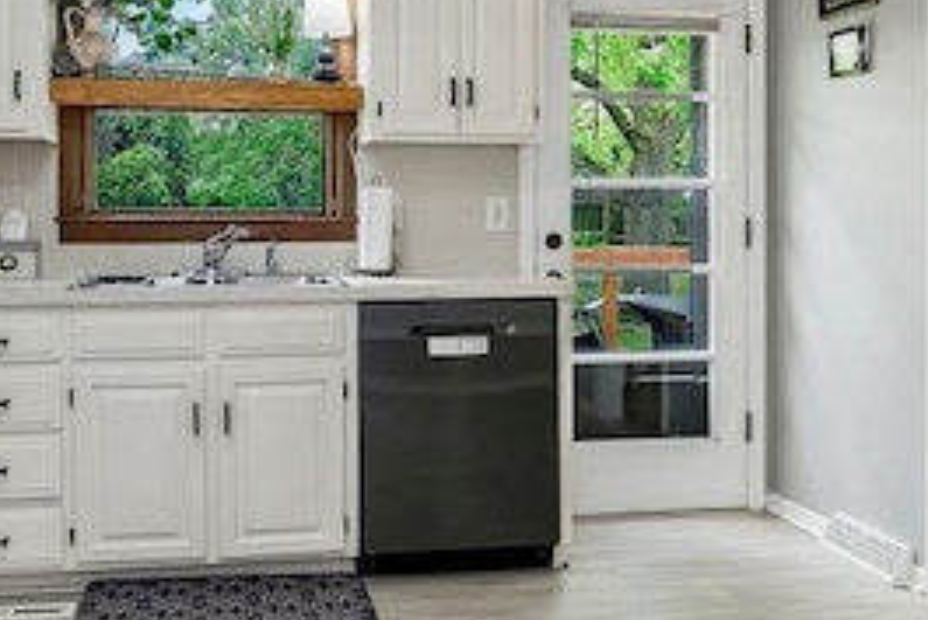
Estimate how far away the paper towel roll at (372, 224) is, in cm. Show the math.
Edge pixels: (376, 183), (374, 276)
Actual span ≈ 33.7 cm
Span in pixels = √((376 − 374)² + (276 − 183)²) = 93 px
Focal length ≈ 1080 px
Depth = focal length × actual span ÷ span in pixels = 1080 × 33.7 ÷ 93 = 391.4 cm
